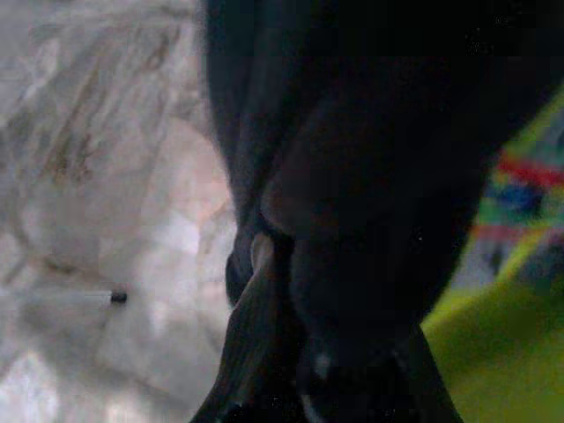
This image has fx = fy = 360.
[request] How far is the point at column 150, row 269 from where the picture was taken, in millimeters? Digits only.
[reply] 773
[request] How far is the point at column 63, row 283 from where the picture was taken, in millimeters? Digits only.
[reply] 765
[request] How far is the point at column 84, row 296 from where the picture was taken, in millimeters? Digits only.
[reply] 740
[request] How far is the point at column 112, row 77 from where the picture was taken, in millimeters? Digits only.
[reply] 1060
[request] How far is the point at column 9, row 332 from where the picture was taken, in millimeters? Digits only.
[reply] 723
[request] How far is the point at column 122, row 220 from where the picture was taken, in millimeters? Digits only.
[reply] 828
